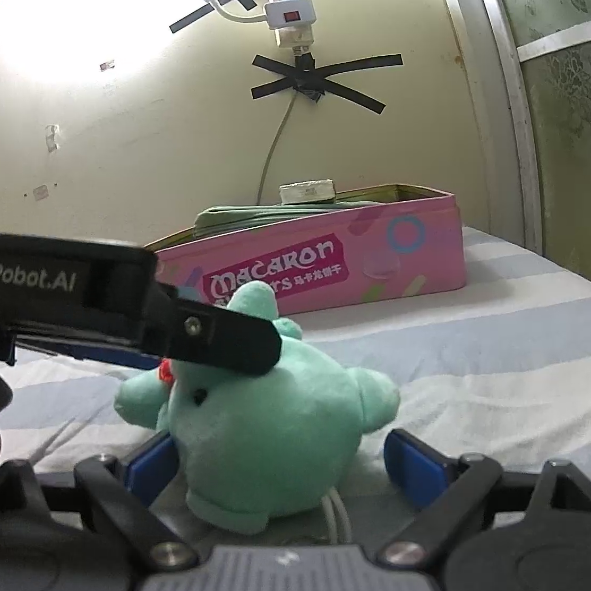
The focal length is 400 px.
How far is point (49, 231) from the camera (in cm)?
57.3
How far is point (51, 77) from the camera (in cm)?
45.3
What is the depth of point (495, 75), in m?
0.434
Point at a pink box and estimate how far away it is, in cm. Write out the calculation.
Location: (402, 248)
Opposite edges: (304, 218), (318, 310)
Size in pixels = √((318 − 304)² + (310 − 218)²) = 93 px
Physical size ≈ 7.4 cm
Distance from the camera = focal length × physical size / size in pixels = 400 × 7.4 / 93 = 31.8 cm
